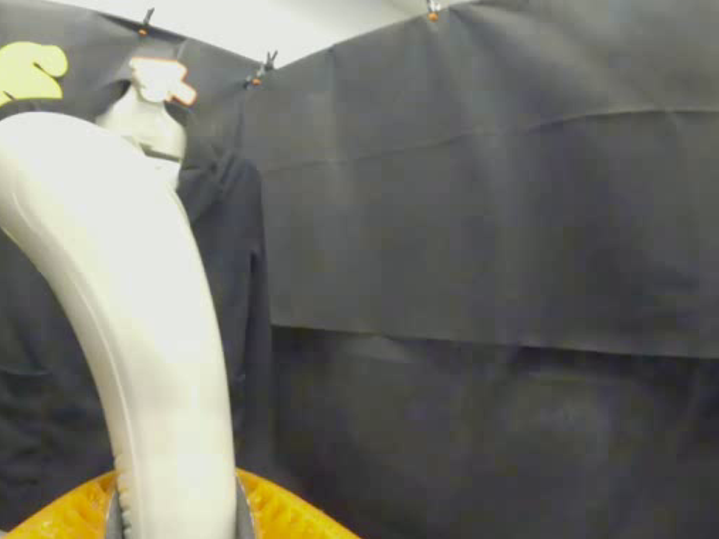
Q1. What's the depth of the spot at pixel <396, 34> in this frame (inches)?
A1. About 22.3 in.

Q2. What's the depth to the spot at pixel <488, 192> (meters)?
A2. About 0.483 m.

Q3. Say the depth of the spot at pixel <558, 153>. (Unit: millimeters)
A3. About 436 mm.

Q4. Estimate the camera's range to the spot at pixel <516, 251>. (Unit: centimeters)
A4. About 46.0 cm.

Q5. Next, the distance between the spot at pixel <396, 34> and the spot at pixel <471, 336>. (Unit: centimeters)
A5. About 46.0 cm.

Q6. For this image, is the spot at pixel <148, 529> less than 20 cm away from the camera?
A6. Yes.

